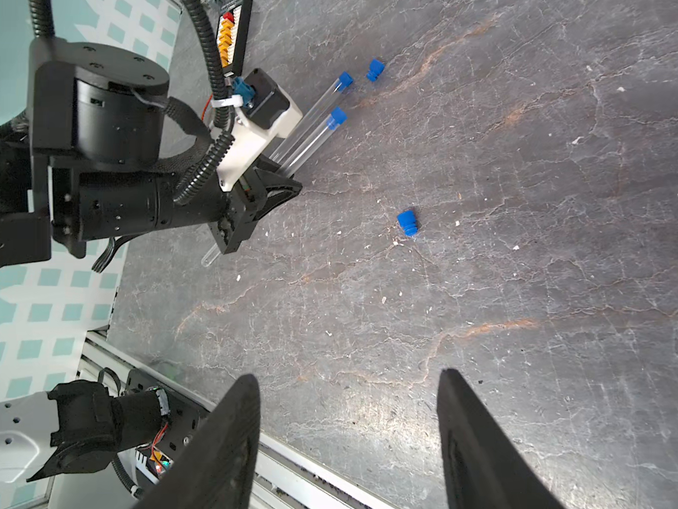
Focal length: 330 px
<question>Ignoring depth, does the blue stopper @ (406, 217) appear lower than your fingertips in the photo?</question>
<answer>no</answer>
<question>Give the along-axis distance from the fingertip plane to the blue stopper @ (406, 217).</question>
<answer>about 23.5 centimeters</answer>
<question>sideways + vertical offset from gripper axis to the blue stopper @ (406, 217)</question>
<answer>right: 6.0 centimeters and down: 6.8 centimeters</answer>
